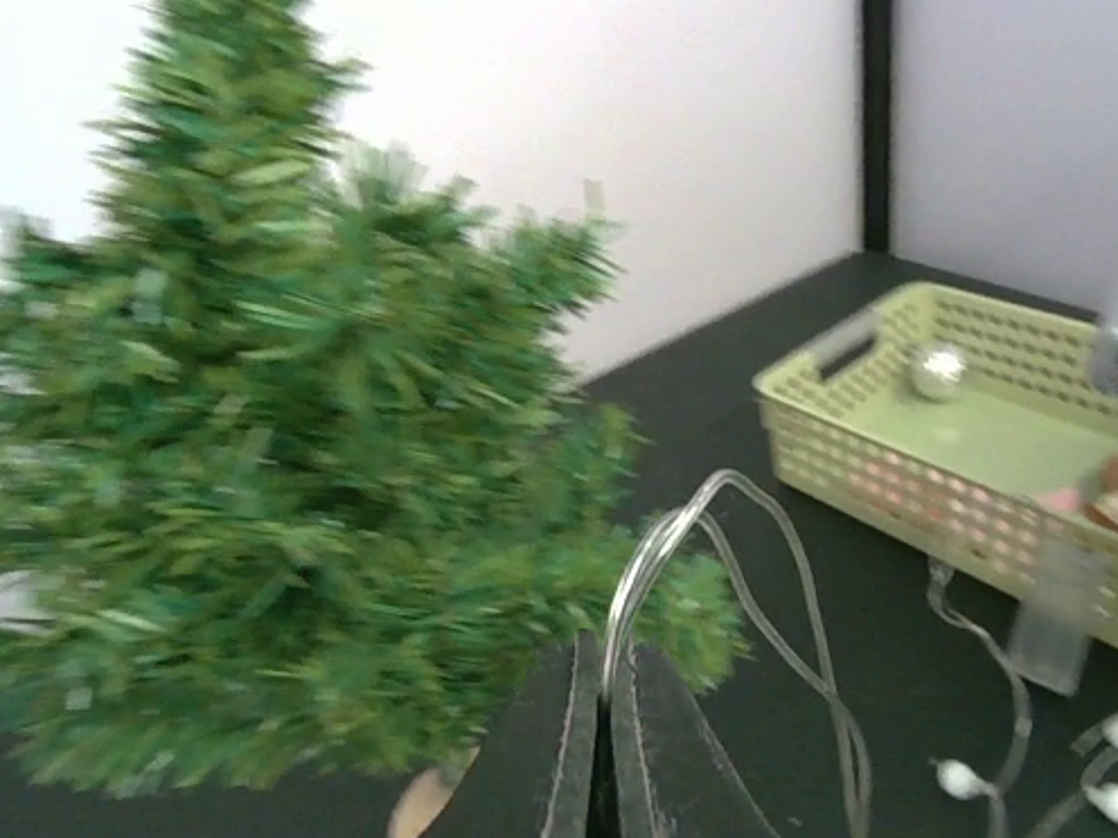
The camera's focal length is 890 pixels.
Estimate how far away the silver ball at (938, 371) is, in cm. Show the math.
Physical size: about 4.6 cm
Endpoints: (932, 400), (946, 343)
Size in the image = sqrt((946 - 932)^2 + (400 - 343)^2) = 59 px
Distance from the camera = focal length * physical size / size in the image = 890 * 4.6 / 59 = 69.4 cm
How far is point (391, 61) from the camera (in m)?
0.66
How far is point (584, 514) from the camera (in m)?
0.33
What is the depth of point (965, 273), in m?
0.98
